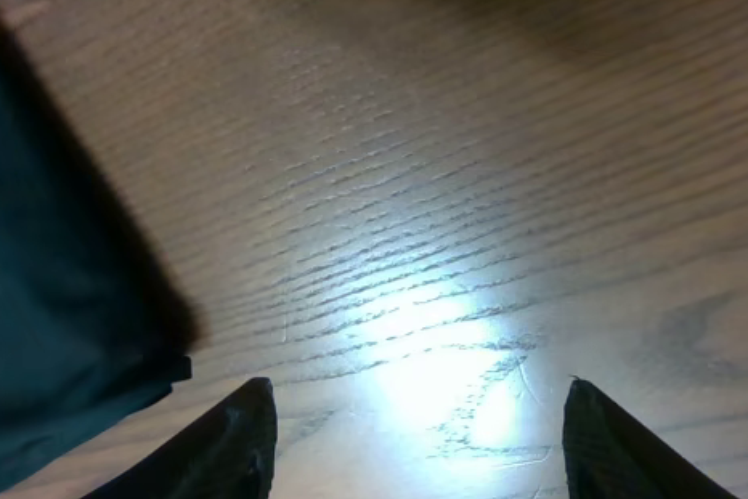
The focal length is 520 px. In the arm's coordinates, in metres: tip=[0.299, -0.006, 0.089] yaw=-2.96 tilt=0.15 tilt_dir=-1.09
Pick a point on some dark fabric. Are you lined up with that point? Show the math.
Dark fabric: at (45, 350)
Spot straight below the gripper: (434, 249)
Offset right in the picture ≈ -0.146 m
Offset up in the picture ≈ -0.038 m
Picture right, in the arm's axes = (cos(yaw), sin(yaw)) = (cos(-2.96), sin(-2.96)) = (-0.984, -0.181)
Picture up, in the arm's axes = (-sin(yaw), cos(yaw)) = (0.181, -0.984)
Move = offset right * picture right + offset up * picture up = -0.146 * (-0.984, -0.181) + (-0.038) * (0.181, -0.984) = (0.137, 0.064) m
New position = tip + move = (0.299, -0.006) + (0.137, 0.064) = (0.436, 0.058) m
Length of the move = sqrt(0.137^2 + 0.064^2) = 0.151 m
Lined up (within 0.02 m)? 0.151 >= 0.02, so no
